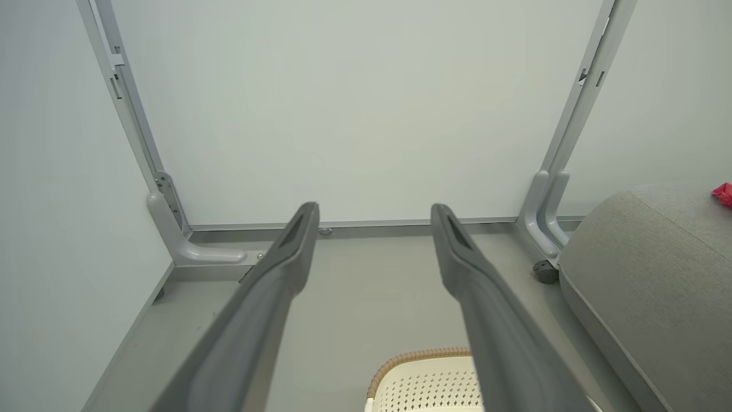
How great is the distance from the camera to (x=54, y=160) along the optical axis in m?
0.342

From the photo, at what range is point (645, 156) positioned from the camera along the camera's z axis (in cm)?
77.2

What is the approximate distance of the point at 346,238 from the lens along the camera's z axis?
2.761ft

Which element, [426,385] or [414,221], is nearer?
[426,385]

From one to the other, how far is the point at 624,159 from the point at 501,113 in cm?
43.4

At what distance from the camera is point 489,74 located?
2.000 ft

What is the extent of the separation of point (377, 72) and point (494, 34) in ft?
0.823

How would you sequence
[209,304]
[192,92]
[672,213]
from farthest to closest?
[209,304] → [192,92] → [672,213]

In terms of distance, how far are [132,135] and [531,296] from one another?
3.046 feet

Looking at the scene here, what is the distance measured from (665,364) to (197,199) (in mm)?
956

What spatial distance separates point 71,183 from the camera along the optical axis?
14.51 inches

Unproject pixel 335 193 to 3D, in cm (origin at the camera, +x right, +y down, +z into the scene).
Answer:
(-7.8, -1.0, 72.9)

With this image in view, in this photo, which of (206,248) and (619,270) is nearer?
(619,270)

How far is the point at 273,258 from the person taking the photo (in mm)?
77

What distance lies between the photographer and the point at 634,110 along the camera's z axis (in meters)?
0.693

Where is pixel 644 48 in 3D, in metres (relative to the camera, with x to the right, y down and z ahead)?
(0.641, -0.344, 0.608)

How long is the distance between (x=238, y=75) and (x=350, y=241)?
51.1 centimetres

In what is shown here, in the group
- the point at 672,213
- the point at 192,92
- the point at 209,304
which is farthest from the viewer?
the point at 209,304

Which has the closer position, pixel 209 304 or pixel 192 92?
pixel 192 92

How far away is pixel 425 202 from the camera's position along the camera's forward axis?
30.45 inches

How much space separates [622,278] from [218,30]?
2.781 ft

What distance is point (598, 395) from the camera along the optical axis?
497 millimetres

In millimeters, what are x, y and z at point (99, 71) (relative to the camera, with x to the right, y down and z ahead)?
(-413, -196, 411)
